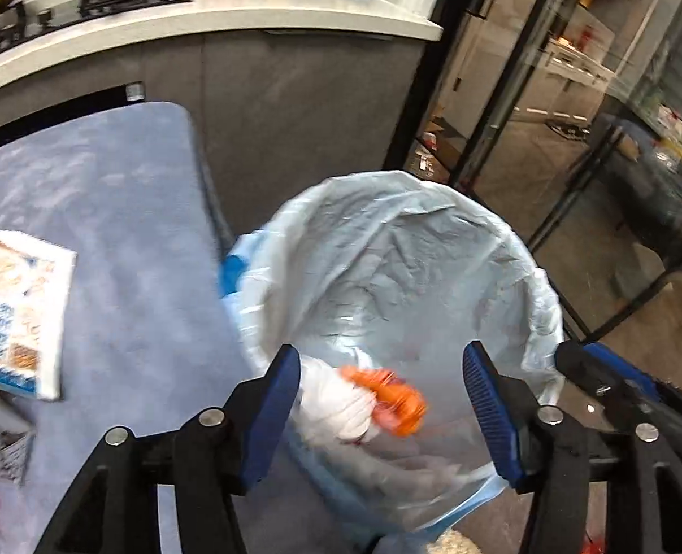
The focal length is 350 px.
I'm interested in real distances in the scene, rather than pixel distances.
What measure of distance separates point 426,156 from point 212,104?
65.7 centimetres

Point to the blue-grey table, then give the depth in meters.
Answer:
(96, 184), 0.249 meters

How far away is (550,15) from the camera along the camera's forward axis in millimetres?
441

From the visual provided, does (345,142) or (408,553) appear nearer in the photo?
(408,553)

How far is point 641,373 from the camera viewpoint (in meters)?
0.13

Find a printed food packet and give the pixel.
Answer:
[6,309]

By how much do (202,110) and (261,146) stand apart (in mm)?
175

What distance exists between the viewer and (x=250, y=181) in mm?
807

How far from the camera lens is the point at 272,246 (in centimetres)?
22.9

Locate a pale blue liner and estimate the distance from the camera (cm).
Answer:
[407,252], 35.7 cm

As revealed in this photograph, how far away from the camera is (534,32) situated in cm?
47.4

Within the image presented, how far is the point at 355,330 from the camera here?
464 millimetres

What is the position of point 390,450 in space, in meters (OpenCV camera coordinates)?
(0.045, 0.173, 0.313)

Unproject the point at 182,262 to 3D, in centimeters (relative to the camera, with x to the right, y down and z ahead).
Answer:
(-11.0, -0.8, 22.4)

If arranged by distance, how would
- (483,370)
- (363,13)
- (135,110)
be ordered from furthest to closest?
(363,13)
(135,110)
(483,370)

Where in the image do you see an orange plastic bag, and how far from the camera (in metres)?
(396,399), 0.341 metres

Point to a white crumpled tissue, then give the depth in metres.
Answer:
[337,408], 0.343 metres

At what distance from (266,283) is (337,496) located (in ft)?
0.44

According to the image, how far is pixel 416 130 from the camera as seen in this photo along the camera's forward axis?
0.93 meters

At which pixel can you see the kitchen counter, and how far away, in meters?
(181, 21), 0.416 meters

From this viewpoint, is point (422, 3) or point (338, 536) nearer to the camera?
point (338, 536)

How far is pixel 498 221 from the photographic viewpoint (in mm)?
283

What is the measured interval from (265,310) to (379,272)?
0.650ft
